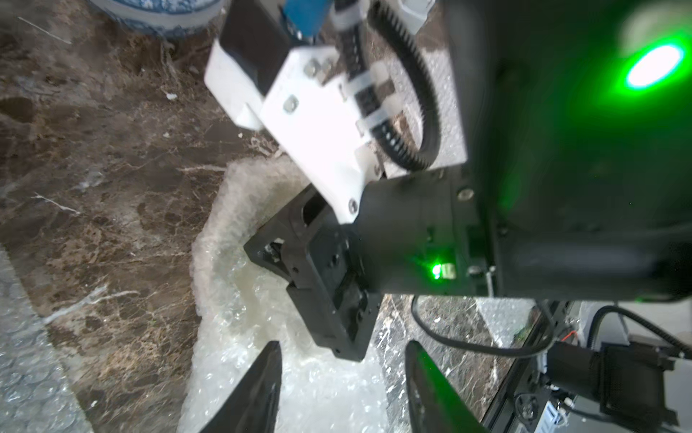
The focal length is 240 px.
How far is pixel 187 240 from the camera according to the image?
0.19 m

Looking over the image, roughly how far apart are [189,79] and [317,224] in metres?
0.20

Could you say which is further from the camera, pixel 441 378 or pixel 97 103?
pixel 97 103

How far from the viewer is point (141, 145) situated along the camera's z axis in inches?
7.21

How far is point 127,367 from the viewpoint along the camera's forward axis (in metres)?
0.17

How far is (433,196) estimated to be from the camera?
98 mm

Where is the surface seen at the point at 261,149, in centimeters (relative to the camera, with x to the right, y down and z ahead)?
(-7.5, -5.8, 22.4)

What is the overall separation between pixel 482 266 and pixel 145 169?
0.745 ft

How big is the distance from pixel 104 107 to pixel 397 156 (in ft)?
0.70

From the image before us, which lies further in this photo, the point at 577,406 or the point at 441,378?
the point at 577,406

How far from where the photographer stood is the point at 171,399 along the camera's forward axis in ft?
0.57

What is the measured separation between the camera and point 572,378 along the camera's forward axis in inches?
13.21

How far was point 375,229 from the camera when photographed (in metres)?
0.11

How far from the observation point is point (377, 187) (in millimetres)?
115

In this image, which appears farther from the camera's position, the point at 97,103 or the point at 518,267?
the point at 97,103

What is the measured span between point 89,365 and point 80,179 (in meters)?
0.12

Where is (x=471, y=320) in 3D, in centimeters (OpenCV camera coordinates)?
(17.4, 13.1, 32.5)

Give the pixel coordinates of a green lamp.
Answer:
(653, 68)
